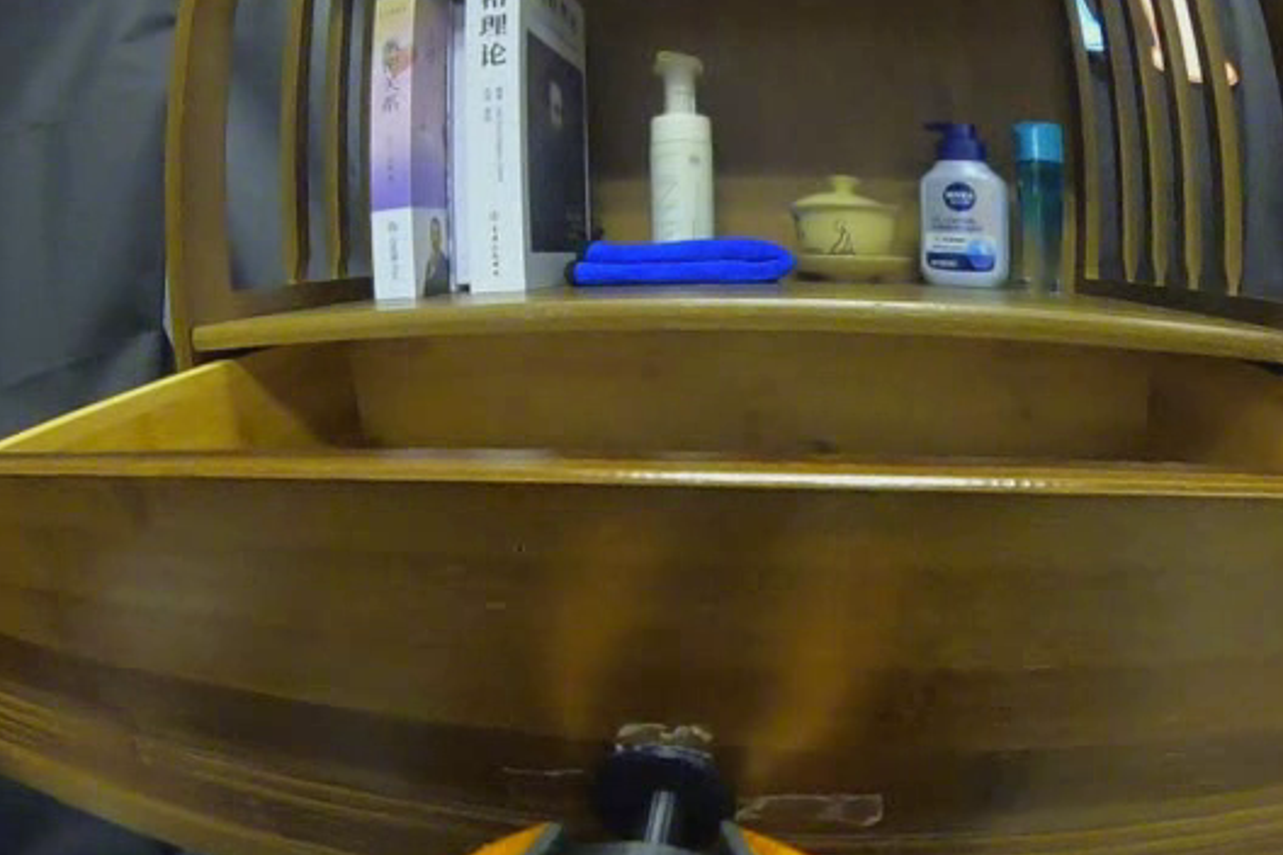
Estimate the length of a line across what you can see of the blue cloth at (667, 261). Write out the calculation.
Real size ≈ 13.5 cm
Endpoints: (574, 263), (793, 260)
Apparent size = √((793 - 574)² + (263 - 260)²) = 219 px
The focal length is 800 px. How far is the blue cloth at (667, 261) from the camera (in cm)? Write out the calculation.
Depth = focal length × real size / apparent size = 800 × 13.5 / 219 = 49.3 cm
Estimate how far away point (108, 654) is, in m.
0.157
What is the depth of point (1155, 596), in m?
0.120
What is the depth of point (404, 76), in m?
0.390
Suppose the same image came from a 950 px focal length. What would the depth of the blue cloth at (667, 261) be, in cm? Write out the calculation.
Depth = focal length × real size / apparent size = 950 × 13.5 / 219 = 58.6 cm
